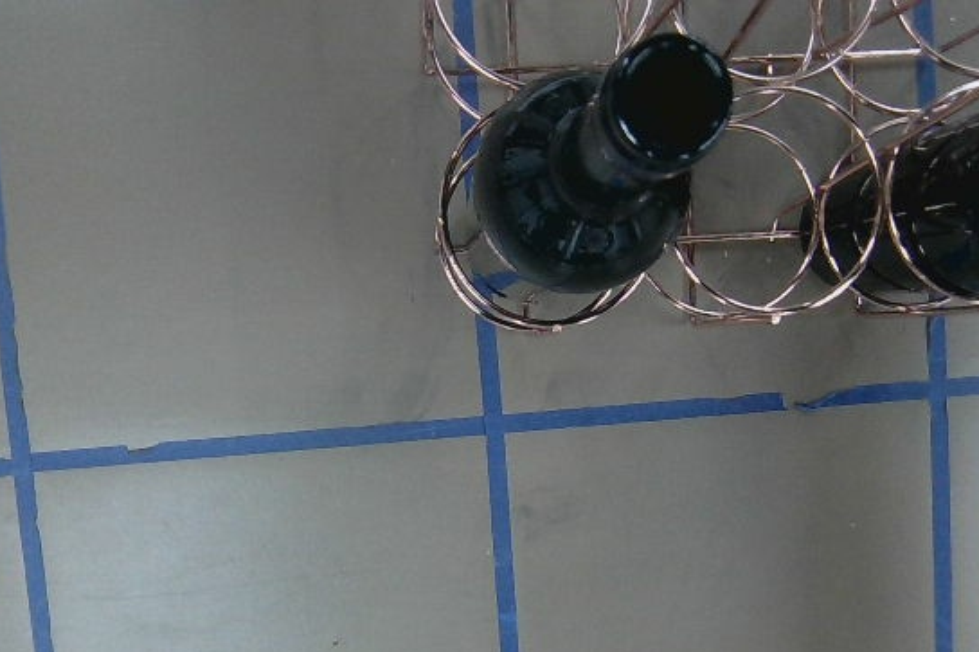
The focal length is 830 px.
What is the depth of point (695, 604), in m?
0.447
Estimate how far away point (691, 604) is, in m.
0.447
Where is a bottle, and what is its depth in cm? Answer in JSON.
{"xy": [587, 157], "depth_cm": 20.8}
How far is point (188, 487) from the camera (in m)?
0.433
